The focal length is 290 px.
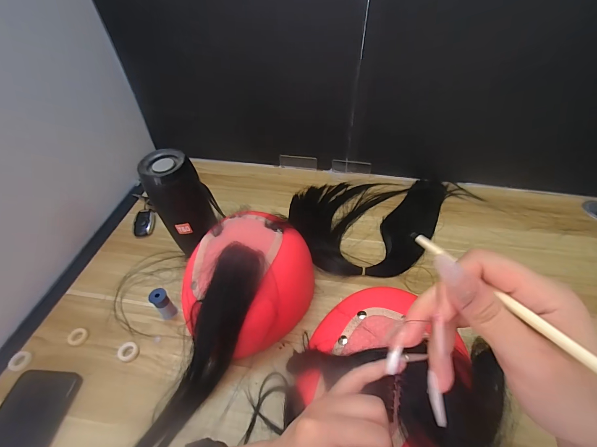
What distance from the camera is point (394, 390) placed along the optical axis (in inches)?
9.58

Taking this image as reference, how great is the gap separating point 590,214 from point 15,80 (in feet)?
3.004

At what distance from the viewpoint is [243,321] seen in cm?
32.6

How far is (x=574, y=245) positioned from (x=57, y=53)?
861mm

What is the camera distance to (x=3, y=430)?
1.074 feet

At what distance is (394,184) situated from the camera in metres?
0.598

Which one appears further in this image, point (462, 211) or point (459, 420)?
point (462, 211)

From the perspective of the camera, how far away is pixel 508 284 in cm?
15.3

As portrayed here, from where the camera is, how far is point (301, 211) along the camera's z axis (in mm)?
553

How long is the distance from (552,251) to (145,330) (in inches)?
25.50

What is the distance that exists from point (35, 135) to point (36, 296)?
230 millimetres

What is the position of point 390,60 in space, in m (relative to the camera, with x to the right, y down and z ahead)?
(0.191, -0.337, 0.604)

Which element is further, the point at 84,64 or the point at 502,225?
the point at 502,225

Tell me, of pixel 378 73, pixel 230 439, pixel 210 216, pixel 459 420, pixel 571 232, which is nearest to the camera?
pixel 459 420

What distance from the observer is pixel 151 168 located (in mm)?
366

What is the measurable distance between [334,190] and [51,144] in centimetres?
46.5

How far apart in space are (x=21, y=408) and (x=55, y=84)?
0.426 m

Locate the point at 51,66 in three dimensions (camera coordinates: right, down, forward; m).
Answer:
(-0.348, -0.221, 0.411)

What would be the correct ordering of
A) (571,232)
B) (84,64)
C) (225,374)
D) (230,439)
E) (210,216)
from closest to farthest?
(230,439) → (225,374) → (210,216) → (84,64) → (571,232)

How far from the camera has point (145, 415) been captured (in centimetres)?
33.4

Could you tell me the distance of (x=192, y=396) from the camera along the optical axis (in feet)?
1.088

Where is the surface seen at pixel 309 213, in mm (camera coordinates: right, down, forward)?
(21, -19, 552)

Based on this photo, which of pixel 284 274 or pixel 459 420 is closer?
pixel 459 420
